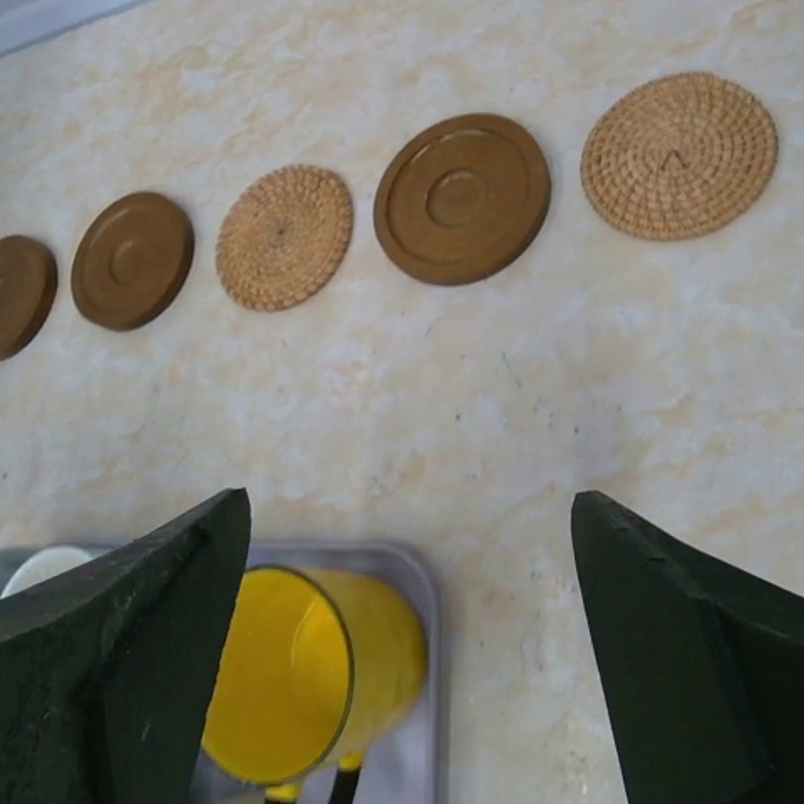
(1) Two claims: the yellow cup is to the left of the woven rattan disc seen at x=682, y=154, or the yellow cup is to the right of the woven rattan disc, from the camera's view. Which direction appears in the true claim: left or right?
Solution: left
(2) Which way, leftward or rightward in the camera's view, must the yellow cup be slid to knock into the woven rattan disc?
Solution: rightward
